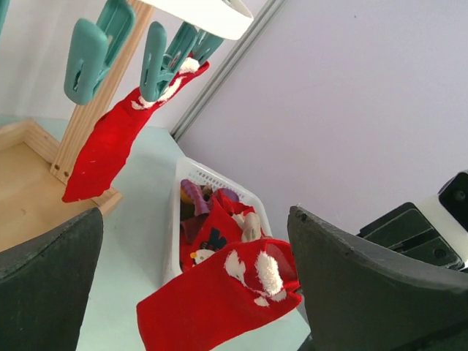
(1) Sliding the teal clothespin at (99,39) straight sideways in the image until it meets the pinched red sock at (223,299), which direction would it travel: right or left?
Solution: right
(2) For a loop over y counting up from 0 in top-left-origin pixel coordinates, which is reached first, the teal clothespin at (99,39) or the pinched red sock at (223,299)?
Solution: the teal clothespin
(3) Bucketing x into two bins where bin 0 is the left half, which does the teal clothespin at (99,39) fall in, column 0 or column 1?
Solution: column 0
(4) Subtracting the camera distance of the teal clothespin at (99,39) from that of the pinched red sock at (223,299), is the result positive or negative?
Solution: positive
